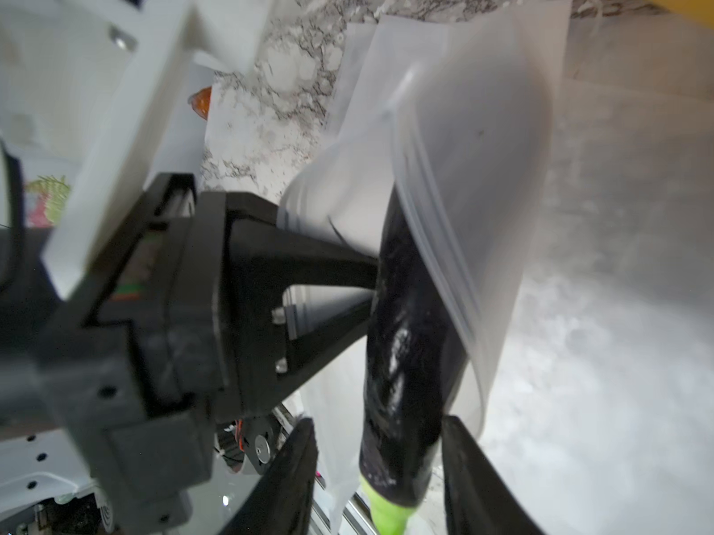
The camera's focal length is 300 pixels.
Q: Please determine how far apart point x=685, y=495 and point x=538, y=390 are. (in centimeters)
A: 7.1
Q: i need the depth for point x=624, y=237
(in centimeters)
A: 15.2
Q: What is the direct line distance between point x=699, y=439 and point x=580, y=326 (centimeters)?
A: 6.4
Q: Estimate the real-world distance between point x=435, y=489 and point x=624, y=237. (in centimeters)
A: 20.3
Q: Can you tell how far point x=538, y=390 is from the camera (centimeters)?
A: 17.9
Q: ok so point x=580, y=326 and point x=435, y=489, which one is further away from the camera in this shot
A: point x=435, y=489
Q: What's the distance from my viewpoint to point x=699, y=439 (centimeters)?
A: 13.4
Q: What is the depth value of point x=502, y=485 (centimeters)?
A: 6.7
